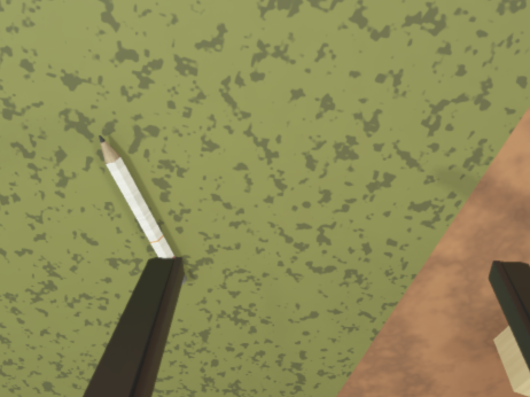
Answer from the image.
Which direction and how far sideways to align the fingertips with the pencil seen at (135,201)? 0.089 metres left
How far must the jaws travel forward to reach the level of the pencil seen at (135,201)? 0.108 metres
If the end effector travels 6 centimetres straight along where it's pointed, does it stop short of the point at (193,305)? yes
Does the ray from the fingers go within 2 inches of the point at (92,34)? no
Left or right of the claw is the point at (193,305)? left
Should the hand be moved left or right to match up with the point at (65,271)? left
